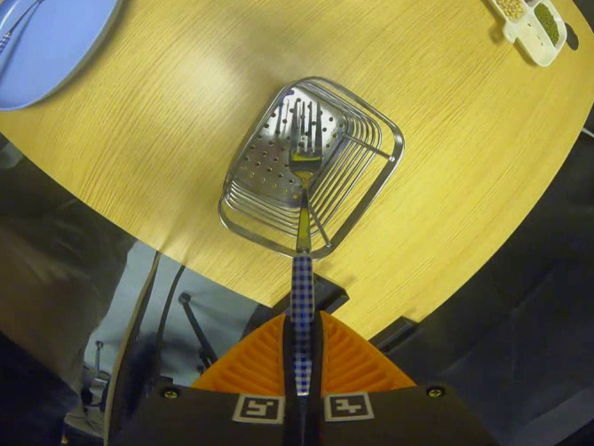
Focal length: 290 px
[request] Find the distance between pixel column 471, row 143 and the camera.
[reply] 253 millimeters
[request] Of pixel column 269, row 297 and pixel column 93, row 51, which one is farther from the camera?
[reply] pixel column 269, row 297
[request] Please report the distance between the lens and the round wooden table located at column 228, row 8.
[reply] 168 millimeters
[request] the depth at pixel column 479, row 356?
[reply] 482 millimeters
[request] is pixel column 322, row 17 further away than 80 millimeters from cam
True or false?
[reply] true
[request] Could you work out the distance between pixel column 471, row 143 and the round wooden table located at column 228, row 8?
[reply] 275 millimeters
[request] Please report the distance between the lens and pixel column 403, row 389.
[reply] 71 millimeters
